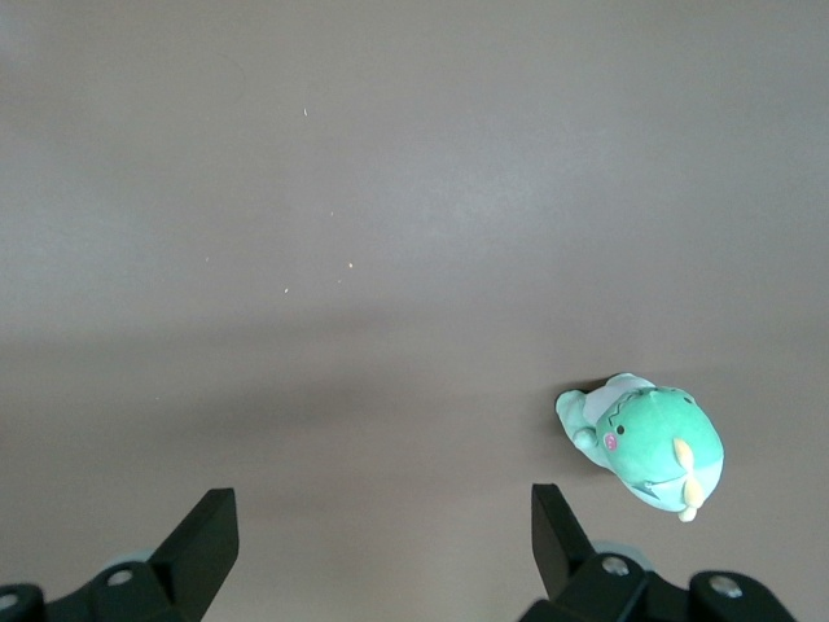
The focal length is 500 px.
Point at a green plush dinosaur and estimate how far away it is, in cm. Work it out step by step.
Position in the image: (643, 430)
Opposite edges: (595, 391), (714, 487)
Size in pixels = sqrt((714 - 595)^2 + (487 - 391)^2) = 153 px
True size: about 14.9 cm
Depth = focal length * true size / size in pixels = 500 * 14.9 / 153 = 48.7 cm
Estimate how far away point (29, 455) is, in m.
0.606
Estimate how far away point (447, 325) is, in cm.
59.5
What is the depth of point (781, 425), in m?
0.619
